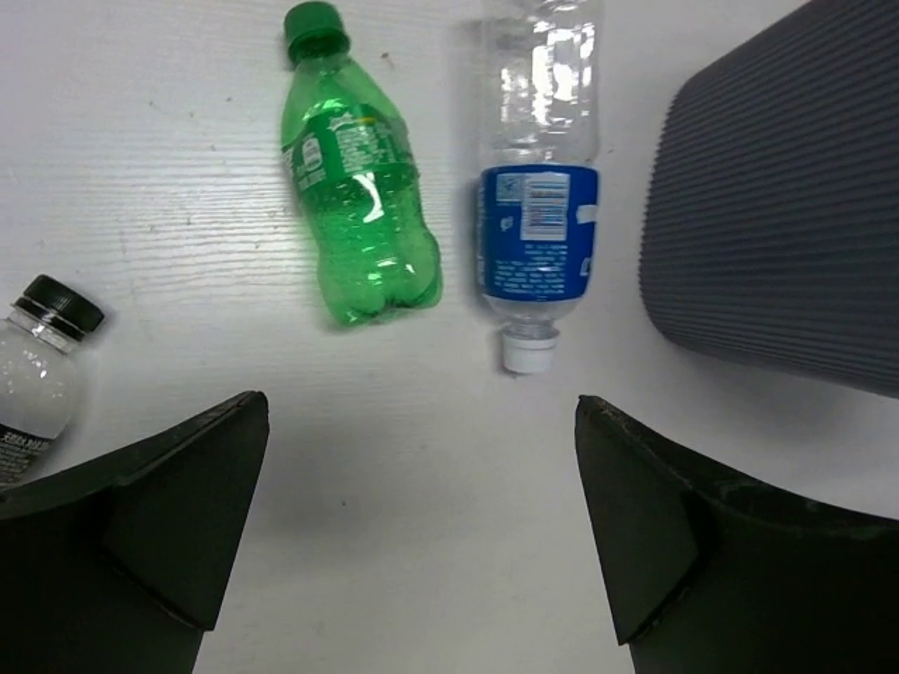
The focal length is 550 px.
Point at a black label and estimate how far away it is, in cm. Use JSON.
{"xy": [25, 450], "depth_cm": 23.4}
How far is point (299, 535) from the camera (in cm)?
31.3
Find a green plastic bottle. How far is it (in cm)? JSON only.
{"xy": [344, 136], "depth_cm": 24.8}
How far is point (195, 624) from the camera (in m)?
0.11
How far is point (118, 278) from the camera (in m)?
0.28
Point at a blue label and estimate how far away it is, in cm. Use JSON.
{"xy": [538, 207], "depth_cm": 27.8}
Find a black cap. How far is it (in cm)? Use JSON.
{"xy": [48, 301], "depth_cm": 24.2}
